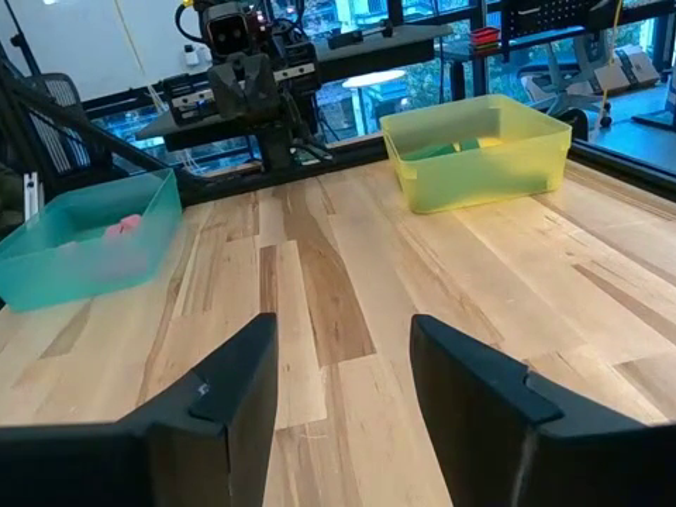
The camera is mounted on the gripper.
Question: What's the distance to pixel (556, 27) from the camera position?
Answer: 218.8 centimetres

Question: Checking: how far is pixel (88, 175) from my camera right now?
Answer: 70.6 centimetres

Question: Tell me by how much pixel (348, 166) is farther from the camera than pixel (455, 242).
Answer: 28.0 centimetres

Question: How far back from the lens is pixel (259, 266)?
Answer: 49.2 centimetres

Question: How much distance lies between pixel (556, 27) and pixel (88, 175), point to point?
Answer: 226.1 centimetres

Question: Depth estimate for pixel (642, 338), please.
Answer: 30.7 centimetres

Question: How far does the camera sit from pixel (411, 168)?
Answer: 50.1 centimetres

